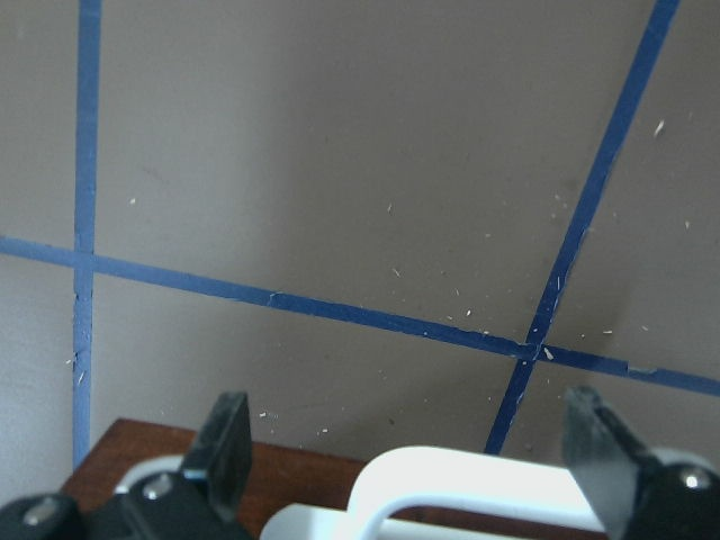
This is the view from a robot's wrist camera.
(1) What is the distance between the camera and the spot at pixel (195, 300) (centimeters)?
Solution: 27.8 cm.
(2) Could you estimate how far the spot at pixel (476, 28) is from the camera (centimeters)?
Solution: 22.6 cm.
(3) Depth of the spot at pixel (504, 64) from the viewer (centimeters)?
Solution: 23.1 cm.
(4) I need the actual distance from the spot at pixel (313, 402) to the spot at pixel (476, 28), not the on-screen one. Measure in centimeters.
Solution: 20.8 cm.
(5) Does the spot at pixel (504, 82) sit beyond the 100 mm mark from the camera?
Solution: Yes.
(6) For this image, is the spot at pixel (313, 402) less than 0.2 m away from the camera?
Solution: No.
